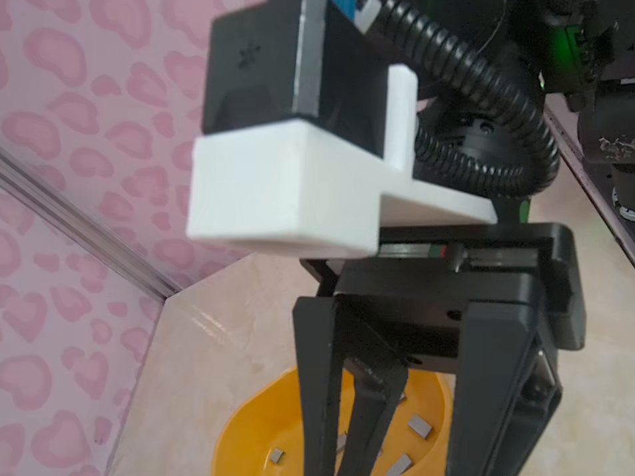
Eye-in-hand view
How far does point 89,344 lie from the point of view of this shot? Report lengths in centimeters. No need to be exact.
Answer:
approx. 78 cm
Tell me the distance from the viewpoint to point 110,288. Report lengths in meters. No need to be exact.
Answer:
approx. 0.85 m
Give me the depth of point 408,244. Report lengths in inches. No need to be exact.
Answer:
approx. 6 in
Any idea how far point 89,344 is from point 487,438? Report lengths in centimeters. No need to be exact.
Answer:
approx. 78 cm
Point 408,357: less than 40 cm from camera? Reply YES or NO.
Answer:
YES
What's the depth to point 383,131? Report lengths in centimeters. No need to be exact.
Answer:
approx. 10 cm
